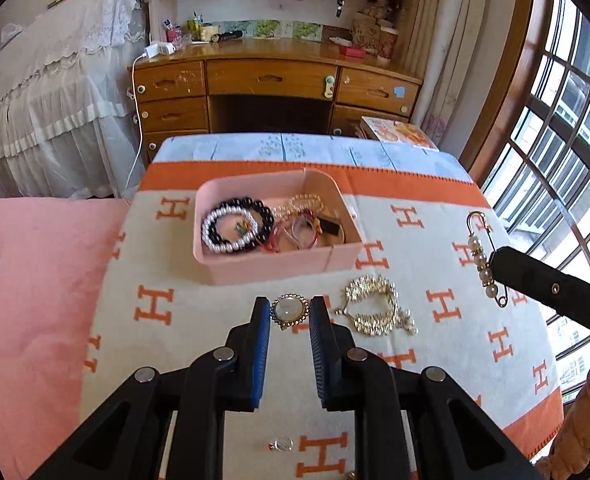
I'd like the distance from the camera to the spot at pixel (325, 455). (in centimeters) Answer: 17.5 centimeters, roughly.
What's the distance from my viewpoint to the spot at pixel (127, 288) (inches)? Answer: Somewhere near 10.1 inches.
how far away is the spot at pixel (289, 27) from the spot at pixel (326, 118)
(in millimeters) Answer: Best guess: 597 millimeters.
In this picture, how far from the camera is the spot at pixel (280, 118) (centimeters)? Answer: The spot at pixel (280, 118) sits about 122.0 centimeters away.
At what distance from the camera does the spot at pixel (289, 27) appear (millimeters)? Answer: Roughly 1028 millimeters.
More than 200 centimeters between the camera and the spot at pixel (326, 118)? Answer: No.
